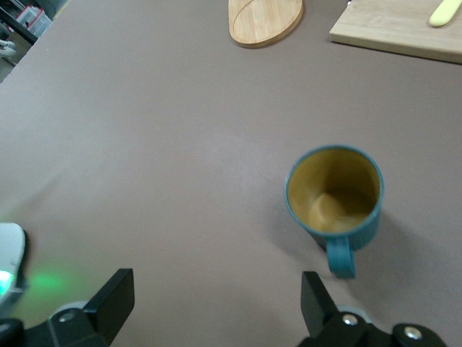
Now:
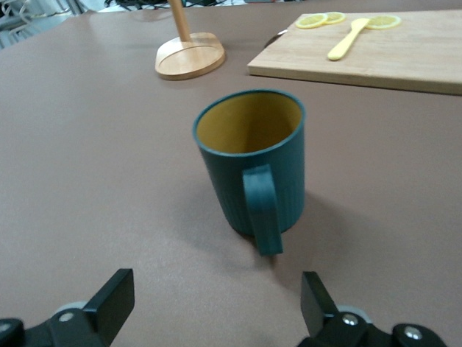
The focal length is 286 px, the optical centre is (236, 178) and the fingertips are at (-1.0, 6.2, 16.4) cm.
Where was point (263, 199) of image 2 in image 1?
[341, 263]
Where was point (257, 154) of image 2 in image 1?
[338, 235]
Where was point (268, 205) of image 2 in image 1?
[344, 266]
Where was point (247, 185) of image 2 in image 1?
[329, 254]
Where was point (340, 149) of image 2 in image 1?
[424, 161]
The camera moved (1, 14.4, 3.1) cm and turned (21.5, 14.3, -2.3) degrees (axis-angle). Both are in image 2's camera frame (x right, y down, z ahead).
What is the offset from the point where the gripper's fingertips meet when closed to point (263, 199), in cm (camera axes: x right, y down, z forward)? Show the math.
In image 1: (341, 263)
Lens distortion: small
With the camera's turn undone = (341, 263) rotated by (-21.5, -14.3, 2.3) degrees = (272, 395)
Shift in y = 395 - 199 = 196 px
Pixels from centre = 395 - 178 = 217 px
Depth = (focal length * move down - pixels from centre * move ahead) / shift = (286 * 14.4 - 217 * 3.1) / 196 = (4118.4 - 672.7) / 196 = 3445.7 / 196 = 17.6 cm
Right of the camera = (x - centre x) * depth / focal length = (263 - 236) * 17.6 / 286 = 1.7 cm
Down from the camera = (y - centre y) * depth / focal length = (199 - 178) * 17.6 / 286 = 1.3 cm
Offset = (right, down, depth) - fingertips = (1.7, 1.3, 17.6) - (-1.0, 6.2, 16.4) = (2.7, -4.9, 1.2) cm
Between the fingers? no
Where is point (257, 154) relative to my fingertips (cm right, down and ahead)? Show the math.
In image 1: (338, 235)
Lens distortion: small
With the camera's turn undone = (338, 235) rotated by (-21.5, -14.3, 2.3) degrees = (267, 358)
Shift in y = 358 - 154 = 204 px
Pixels from centre = 358 - 178 = 180 px
Depth = (focal length * move down - pixels from centre * move ahead) / shift = (286 * 14.4 - 180 * 3.1) / 204 = (4118.4 - 558) / 204 = 3560.4 / 204 = 17.5 cm
Right of the camera = (x - centre x) * depth / focal length = (257 - 236) * 17.5 / 286 = 1.3 cm
Down from the camera = (y - centre y) * depth / focal length = (154 - 178) * 17.5 / 286 = -1.5 cm
Offset = (right, down, depth) - fingertips = (1.3, -1.5, 17.5) - (-1.0, 6.2, 16.4) = (2.3, -7.7, 1.1) cm
Between the fingers? no
